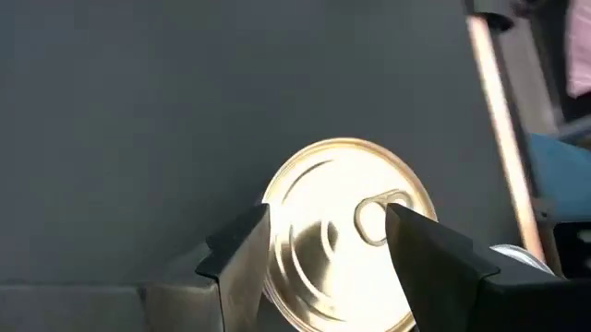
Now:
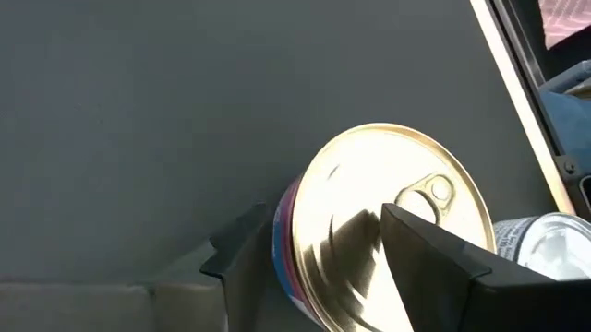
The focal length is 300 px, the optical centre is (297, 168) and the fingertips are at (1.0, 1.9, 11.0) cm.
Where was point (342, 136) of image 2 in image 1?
[316, 146]
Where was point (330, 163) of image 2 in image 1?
[298, 169]
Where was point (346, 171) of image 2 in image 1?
[316, 179]
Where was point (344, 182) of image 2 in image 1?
[314, 187]
